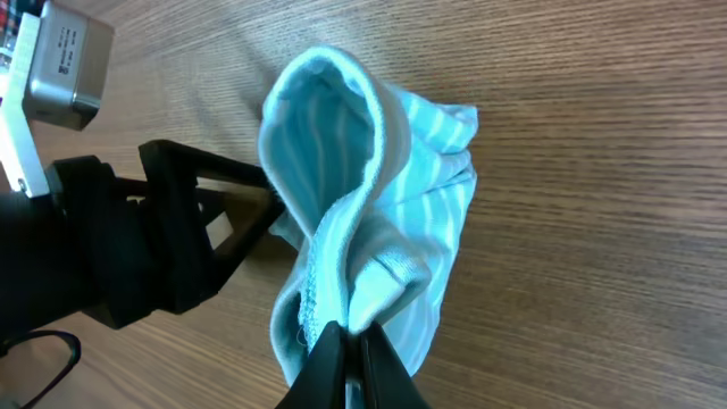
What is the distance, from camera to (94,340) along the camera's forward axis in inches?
16.56

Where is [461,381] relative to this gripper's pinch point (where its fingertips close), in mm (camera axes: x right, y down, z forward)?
(54, 59, 99)

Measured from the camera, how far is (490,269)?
0.576ft

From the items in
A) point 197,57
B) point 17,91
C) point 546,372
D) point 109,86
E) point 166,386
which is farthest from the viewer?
point 166,386

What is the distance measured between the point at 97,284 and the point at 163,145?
5.5cm

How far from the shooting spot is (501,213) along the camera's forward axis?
16.8 cm

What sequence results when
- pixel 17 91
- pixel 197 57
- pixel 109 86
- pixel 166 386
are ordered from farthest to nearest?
pixel 166 386
pixel 109 86
pixel 197 57
pixel 17 91

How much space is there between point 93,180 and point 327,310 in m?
0.101

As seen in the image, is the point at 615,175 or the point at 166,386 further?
the point at 166,386

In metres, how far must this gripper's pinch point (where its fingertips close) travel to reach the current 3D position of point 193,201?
0.091

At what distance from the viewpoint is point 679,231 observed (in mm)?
137

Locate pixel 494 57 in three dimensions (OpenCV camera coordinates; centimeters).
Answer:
(5.8, -6.3, 15.7)

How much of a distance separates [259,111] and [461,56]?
126mm

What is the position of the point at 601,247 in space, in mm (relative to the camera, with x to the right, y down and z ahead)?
(99, 18, 150)

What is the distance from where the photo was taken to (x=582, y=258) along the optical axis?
0.508 ft

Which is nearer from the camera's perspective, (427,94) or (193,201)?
(193,201)

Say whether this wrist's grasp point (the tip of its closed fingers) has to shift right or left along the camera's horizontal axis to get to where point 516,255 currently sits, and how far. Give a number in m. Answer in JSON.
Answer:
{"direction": "right", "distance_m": 0.072}

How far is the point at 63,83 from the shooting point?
14.6 centimetres

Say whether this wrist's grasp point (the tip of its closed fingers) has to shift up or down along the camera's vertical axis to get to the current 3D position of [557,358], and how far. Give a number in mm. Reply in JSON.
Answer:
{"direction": "down", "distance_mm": 36}

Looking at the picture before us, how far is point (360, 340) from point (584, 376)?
0.135 m

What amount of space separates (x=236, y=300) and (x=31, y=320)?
14.8 cm

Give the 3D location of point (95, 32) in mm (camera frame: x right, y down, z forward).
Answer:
(-113, -73, 156)

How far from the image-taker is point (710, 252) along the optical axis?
5.25 inches

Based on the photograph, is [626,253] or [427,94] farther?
[427,94]

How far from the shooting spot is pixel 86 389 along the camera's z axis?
461 mm

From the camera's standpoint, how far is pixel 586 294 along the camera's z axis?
0.156 metres

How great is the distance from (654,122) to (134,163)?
0.348m
